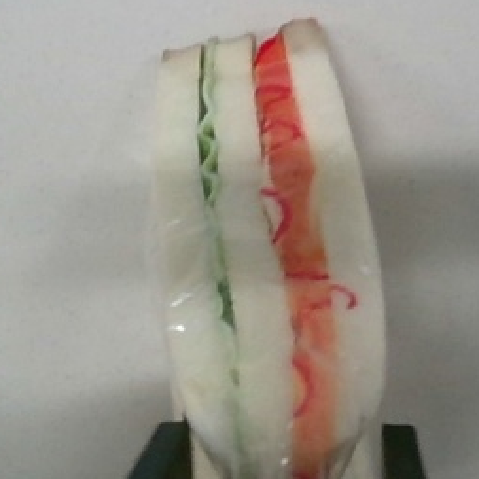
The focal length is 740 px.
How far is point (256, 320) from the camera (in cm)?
14.7
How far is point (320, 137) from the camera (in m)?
0.158
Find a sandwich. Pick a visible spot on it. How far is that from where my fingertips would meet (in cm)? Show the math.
Where the fingertips would meet: at (289, 461), depth ≈ 16.3 cm
Sandwich: at (267, 311), depth ≈ 14.8 cm
Ahead = object depth - fingertip depth = 14.8 - 16.3 = -1.5 cm
Right of the fingertips ≈ -0.3 cm
Down from the fingertips ≈ -3.5 cm
Straight-line distance = √(ahead² + right² + down²) = √((-1.5)² + (-0.3)² + (-3.5)²) = 3.8 cm
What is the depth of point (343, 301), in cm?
14.8
